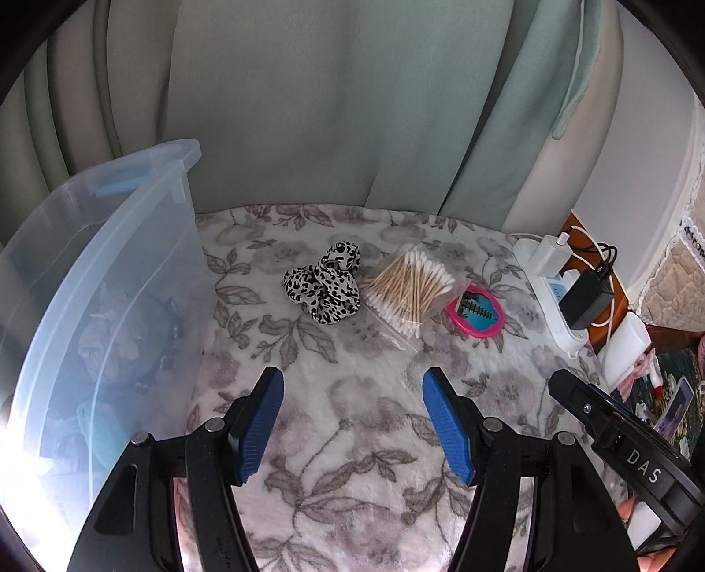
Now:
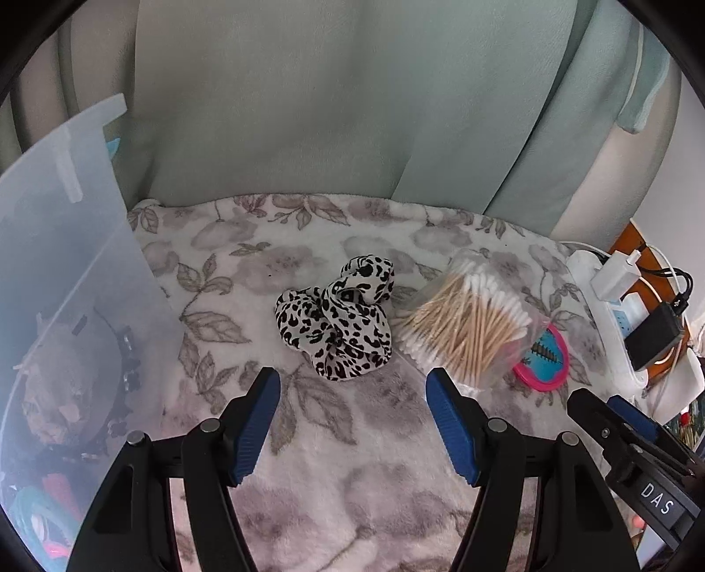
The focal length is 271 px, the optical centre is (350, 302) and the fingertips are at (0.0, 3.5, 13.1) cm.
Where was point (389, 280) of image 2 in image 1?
[356, 256]
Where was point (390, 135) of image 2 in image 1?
[363, 156]
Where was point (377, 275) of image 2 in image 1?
[347, 251]
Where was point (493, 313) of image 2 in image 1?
[425, 275]
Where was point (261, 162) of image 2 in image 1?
[265, 179]
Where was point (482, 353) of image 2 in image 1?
[419, 302]
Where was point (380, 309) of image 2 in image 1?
[351, 273]
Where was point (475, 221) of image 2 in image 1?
[430, 220]
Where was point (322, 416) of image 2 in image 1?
[315, 345]
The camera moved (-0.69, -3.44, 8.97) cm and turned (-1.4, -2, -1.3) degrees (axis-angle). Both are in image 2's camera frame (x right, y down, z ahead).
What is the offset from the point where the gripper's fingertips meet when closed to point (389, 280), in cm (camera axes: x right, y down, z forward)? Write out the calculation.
In image 1: (356, 256)
Lens distortion: small
With the camera's turn undone = (356, 256) rotated by (1.4, 2, 1.3) degrees = (367, 249)
Disparity in y = 249 - 280 = -31 px
Pixels from centre = 249 - 302 = -53 px
Depth = (focal length * move down - pixels from centre * move ahead) / disparity = (271 * (-3.44) - (-53) * 8.97) / (-31) = (-932.24 - (-475.41)) / (-31) = -456.83 / (-31) = 14.7 cm
Right of the camera = (x - centre x) * depth / focal length = (389 - 350) * 14.7 / 271 = 2.1 cm
Down from the camera = (y - centre y) * depth / focal length = (280 - 302) * 14.7 / 271 = -1.2 cm
From the fingertips = (right, down, depth) - fingertips = (2.1, -1.2, 14.7) - (0.0, 3.5, 13.1) = (2.1, -4.7, 1.6) cm
Is that point where the fingertips would close? no
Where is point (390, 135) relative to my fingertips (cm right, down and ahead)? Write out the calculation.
In image 1: (363, 156)
Lens distortion: too large to triangulate
Depth by eye ~ 20.4 cm
Right of the camera ~ 3.5 cm
Down from the camera ~ -14.7 cm
From the fingertips = (right, down, depth) - fingertips = (3.5, -14.7, 20.4) - (0.0, 3.5, 13.1) = (3.5, -18.2, 7.3) cm
Is that point where the fingertips would close? no
